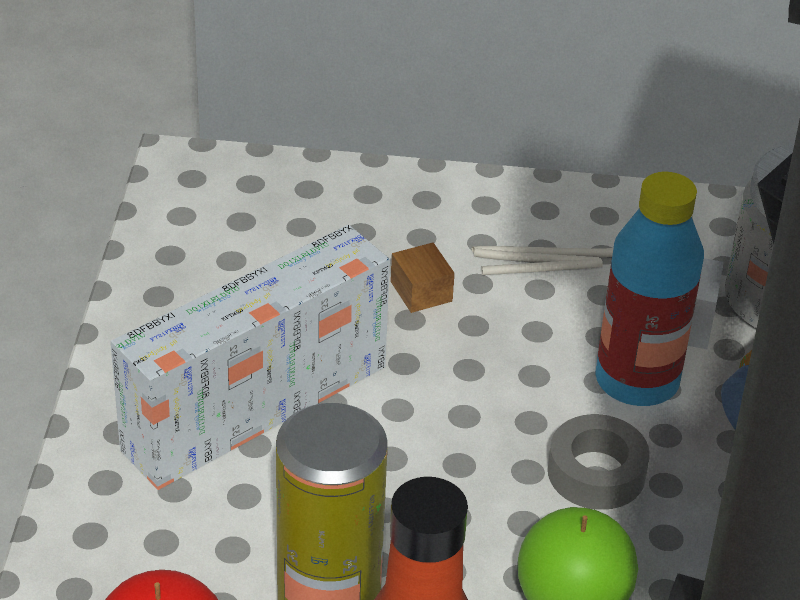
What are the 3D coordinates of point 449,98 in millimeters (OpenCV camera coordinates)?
(40, -163, 1556)

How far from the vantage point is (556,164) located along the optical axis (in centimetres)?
159.0

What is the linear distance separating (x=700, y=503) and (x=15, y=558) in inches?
14.75

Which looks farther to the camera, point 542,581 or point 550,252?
point 550,252

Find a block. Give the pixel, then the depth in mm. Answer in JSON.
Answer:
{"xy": [422, 277], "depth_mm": 1165}

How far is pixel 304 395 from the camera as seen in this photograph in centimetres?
110.1

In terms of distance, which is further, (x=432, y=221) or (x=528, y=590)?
(x=432, y=221)

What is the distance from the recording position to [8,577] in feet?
3.321

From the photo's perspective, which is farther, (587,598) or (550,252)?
(550,252)

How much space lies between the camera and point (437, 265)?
3.850 ft

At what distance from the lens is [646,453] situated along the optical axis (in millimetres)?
1069

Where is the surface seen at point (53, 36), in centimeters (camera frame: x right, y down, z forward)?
(-44.7, -34.0, 248.4)

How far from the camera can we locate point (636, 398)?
1.120 metres

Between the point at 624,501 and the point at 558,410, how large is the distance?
79 mm

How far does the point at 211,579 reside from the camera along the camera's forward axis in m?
1.016

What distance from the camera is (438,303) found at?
1181mm

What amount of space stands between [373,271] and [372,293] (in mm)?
17

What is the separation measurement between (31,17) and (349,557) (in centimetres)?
171.8
